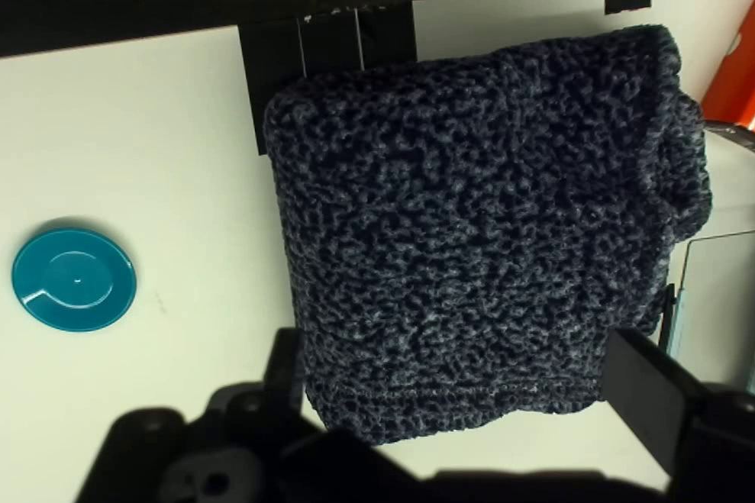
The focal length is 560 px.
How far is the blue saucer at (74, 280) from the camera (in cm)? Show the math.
Real size ≈ 9.5 cm
Edge pixels: (73, 227), (73, 331)
Apparent size = 331 - 227 = 104 px
Depth = focal length * real size / apparent size = 560 * 9.5 / 104 = 51.2 cm
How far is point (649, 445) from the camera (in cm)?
13.5
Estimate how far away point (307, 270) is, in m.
0.43
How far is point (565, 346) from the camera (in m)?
0.45
